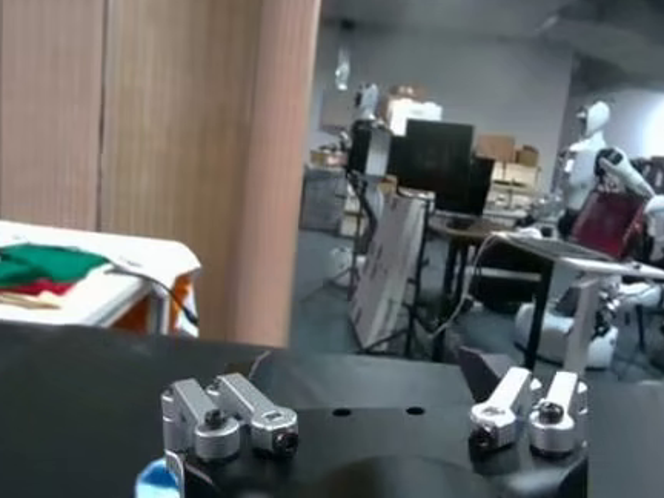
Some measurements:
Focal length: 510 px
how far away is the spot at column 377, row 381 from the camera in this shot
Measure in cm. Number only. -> 60.0
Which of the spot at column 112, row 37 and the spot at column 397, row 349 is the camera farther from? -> spot at column 397, row 349
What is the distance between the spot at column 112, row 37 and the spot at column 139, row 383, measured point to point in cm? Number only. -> 144.6
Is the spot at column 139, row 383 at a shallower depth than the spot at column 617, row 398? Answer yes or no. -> Yes
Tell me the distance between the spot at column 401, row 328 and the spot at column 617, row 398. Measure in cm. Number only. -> 205.5
